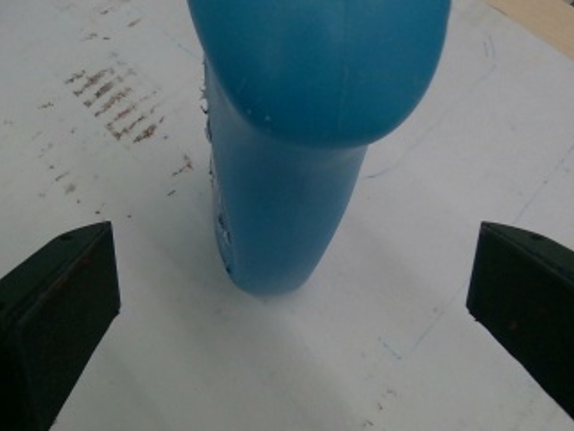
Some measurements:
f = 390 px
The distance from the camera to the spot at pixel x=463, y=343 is 7.7 inches.
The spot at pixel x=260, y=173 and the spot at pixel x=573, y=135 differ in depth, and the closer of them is the spot at pixel x=260, y=173.
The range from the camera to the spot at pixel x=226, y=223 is 5.4 inches.
